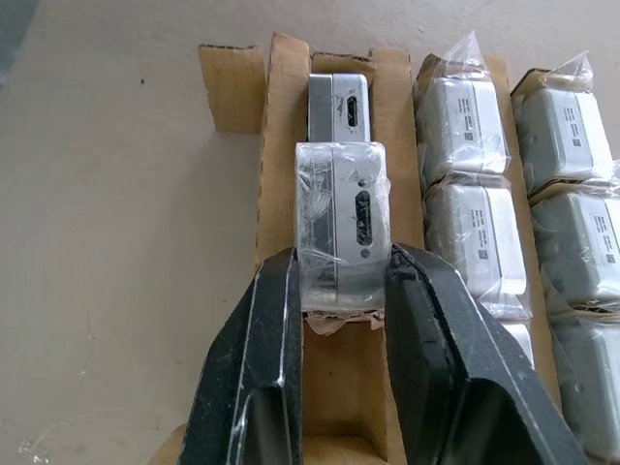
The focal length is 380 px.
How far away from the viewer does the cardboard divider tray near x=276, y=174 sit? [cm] 13.3
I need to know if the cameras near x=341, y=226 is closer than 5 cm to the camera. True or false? false
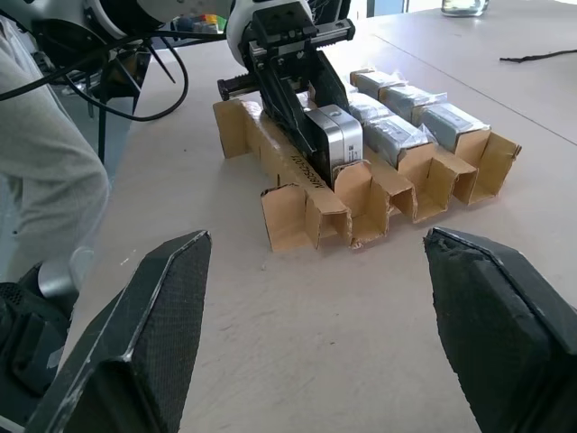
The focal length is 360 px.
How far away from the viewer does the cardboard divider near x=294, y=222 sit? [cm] 23.1
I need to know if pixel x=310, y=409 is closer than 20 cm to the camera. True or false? true
